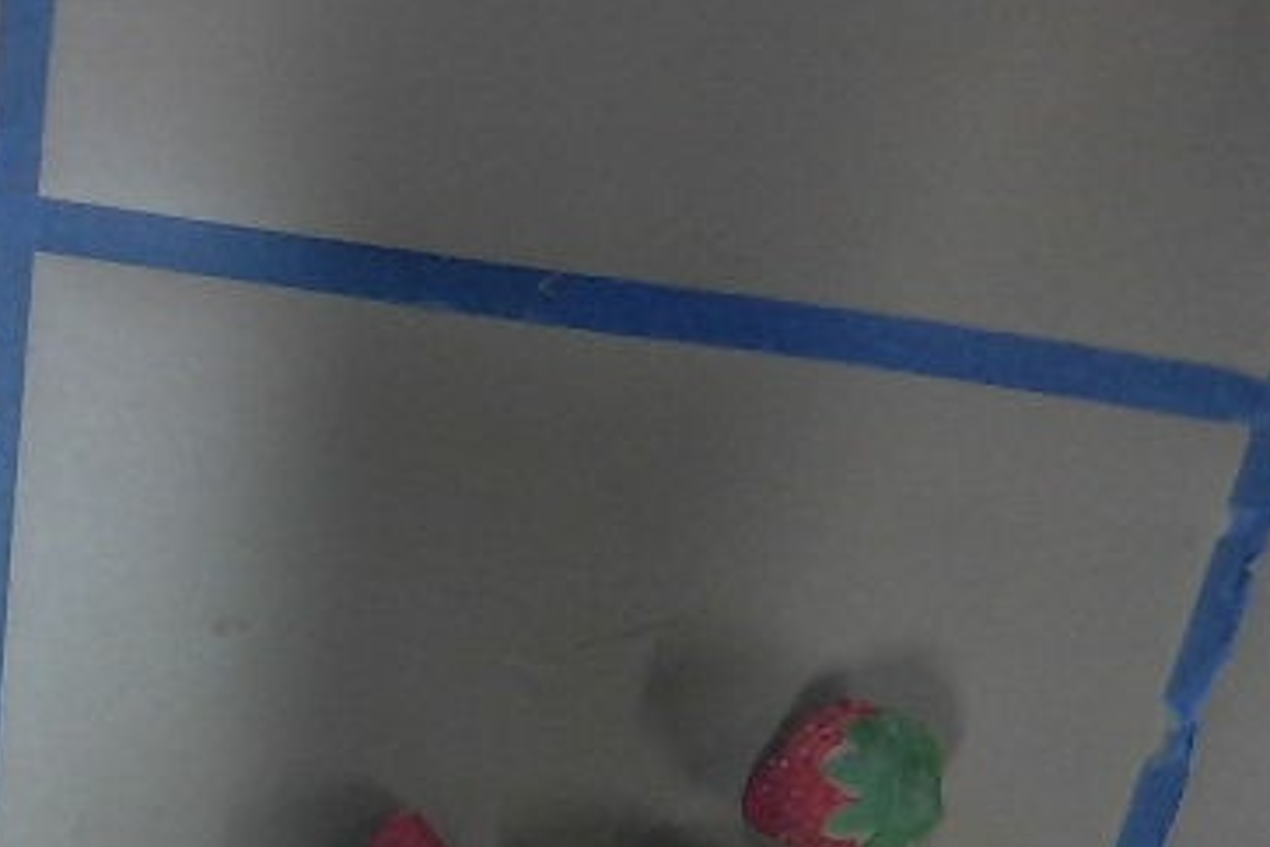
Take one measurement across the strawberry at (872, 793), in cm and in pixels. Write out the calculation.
Physical span: about 3.1 cm
Endpoints: (778, 746), (934, 824)
Apparent span = sqrt((934 - 778)^2 + (824 - 746)^2) = 174 px
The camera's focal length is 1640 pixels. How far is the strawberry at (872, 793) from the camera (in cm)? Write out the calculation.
Depth = focal length * physical span / apparent span = 1640 * 3.1 / 174 = 29.2 cm
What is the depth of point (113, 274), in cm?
30.1
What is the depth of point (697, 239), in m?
0.295
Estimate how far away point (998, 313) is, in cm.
29.7
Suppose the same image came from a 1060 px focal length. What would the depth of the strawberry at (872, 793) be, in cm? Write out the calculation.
Depth = focal length * physical span / apparent span = 1060 * 3.1 / 174 = 18.9 cm
